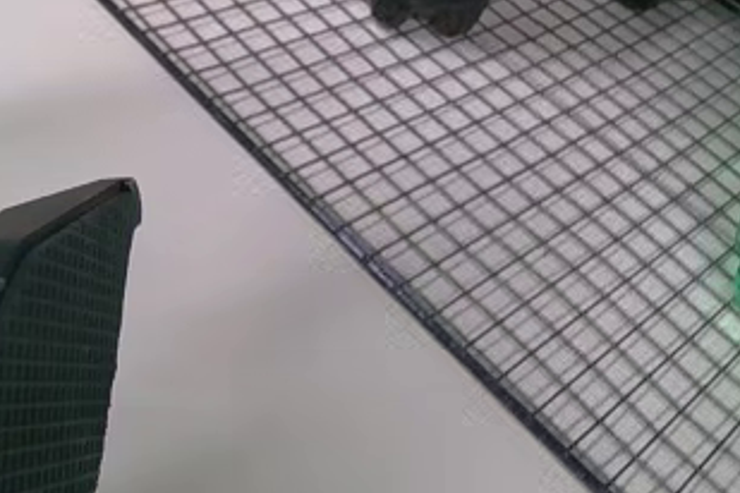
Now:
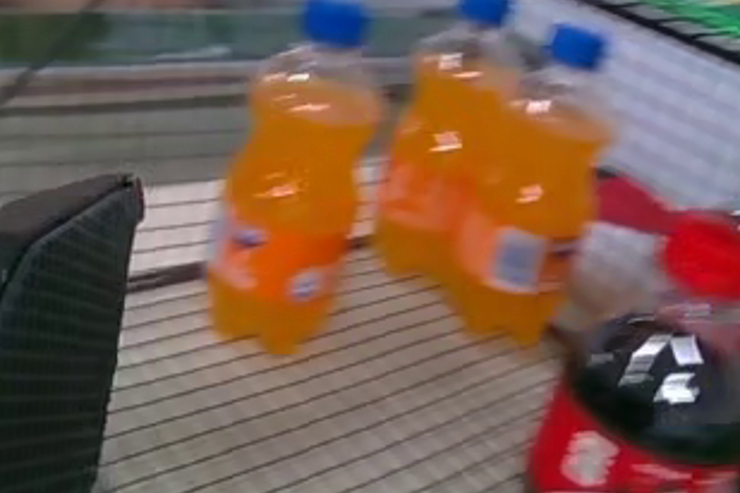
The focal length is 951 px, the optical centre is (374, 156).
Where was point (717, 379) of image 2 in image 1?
out of view
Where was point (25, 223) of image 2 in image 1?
on the gripper
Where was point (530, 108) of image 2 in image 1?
out of view
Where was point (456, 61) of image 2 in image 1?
out of view
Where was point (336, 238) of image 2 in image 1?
out of view
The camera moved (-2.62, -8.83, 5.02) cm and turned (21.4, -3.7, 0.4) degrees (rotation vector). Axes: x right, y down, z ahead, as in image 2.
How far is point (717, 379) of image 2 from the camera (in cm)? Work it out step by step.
Match in image 1: out of view, so can't triangulate
Depth ≈ 30.7 cm
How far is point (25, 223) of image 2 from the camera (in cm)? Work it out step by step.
Match in image 1: it moves with the camera, so can't triangulate
Depth ≈ 8.0 cm
